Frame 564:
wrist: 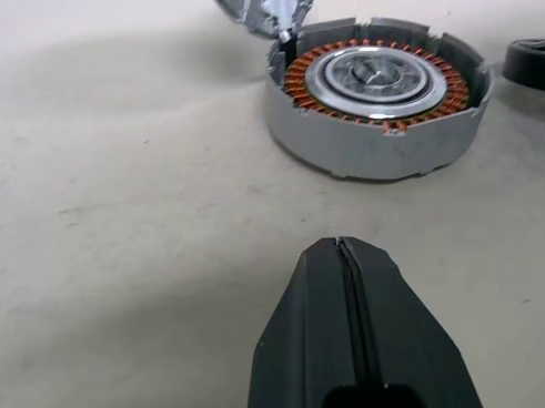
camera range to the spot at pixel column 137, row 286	135 mm.
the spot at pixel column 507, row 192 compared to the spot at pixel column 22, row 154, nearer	The spot at pixel column 507, row 192.
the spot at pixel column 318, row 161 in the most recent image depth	167 mm.
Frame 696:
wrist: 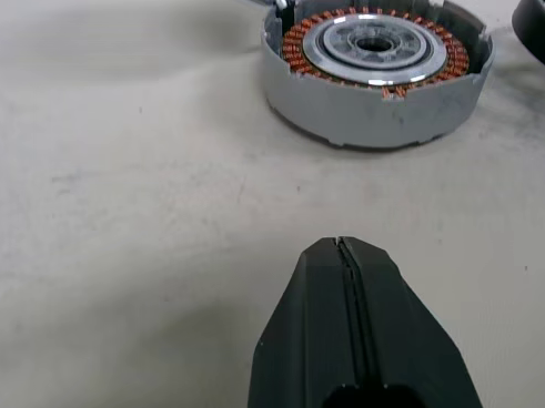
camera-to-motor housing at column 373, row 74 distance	158 mm.
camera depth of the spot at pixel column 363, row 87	156 mm.
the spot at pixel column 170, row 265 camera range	129 mm.
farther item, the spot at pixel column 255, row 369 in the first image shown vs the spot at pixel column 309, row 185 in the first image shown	The spot at pixel column 309, row 185 in the first image shown.
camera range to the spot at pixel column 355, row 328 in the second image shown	65 mm.
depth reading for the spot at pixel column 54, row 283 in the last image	127 mm.
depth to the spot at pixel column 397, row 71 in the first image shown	180 mm.
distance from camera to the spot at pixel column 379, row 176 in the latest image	153 mm.
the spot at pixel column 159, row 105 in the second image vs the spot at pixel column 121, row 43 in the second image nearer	The spot at pixel column 159, row 105 in the second image.
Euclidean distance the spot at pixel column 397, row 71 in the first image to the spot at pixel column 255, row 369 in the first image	149 mm.
